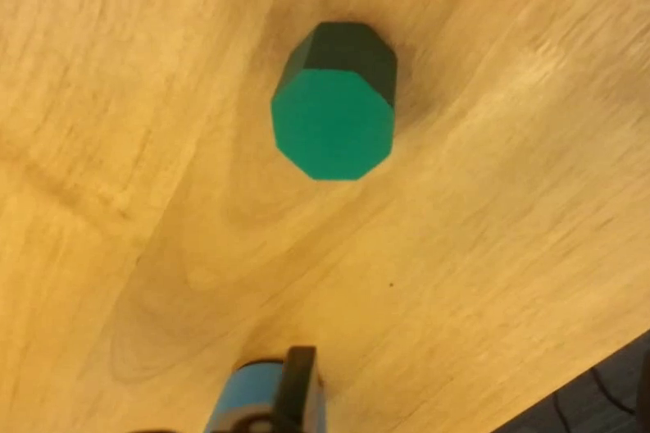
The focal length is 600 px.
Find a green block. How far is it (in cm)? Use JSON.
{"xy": [333, 97], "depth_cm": 17.5}
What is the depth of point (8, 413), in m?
0.371
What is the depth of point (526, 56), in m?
0.202
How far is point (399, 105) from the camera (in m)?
0.216
